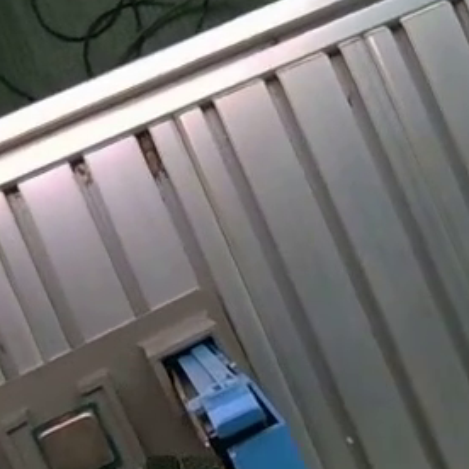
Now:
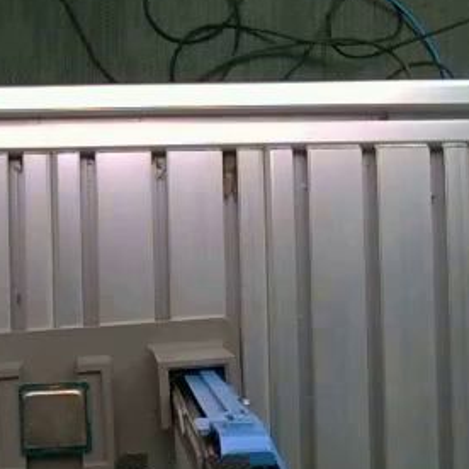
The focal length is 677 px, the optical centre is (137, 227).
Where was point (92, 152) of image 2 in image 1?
[14, 184]
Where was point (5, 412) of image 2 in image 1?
[29, 459]
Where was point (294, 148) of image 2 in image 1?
[201, 105]
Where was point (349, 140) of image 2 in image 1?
[248, 77]
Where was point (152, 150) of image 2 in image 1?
[69, 160]
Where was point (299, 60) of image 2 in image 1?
[203, 11]
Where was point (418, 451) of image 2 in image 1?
[429, 339]
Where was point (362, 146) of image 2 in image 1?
[263, 78]
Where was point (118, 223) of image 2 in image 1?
[63, 238]
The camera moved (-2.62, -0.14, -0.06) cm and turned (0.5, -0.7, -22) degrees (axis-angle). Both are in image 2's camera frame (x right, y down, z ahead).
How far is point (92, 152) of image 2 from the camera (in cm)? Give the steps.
In image 1: (14, 184)
Lens distortion: small
Corrected for the turn = (14, 184) rotated by (-0.5, 0.7, 22) degrees = (46, 149)
Parallax in x = 46 - 92 = -46 px
Pixels from centre = 46 - 137 = -91 px
Depth = (focal length × move right - pixels from centre × move ahead) / parallax = (677 × (-2.62) - (-91) × (-0.06)) / (-46) = (-1773.74 - 5.46) / (-46) = -1779.2 / (-46) = 38.7 cm
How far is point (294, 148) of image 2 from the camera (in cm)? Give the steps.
In image 1: (201, 105)
Lens distortion: small
Corrected for the turn = (201, 105) rotated by (-0.5, 0.7, 22) degrees = (249, 145)
Parallax in x = 249 - 294 = -45 px
Pixels from centre = 249 - 137 = 112 px
Depth = (focal length × move right - pixels from centre × move ahead) / parallax = (677 × (-2.62) - 112 × (-0.06)) / (-45) = (-1773.74 - (-6.72)) / (-45) = -1767.02 / (-45) = 39.3 cm
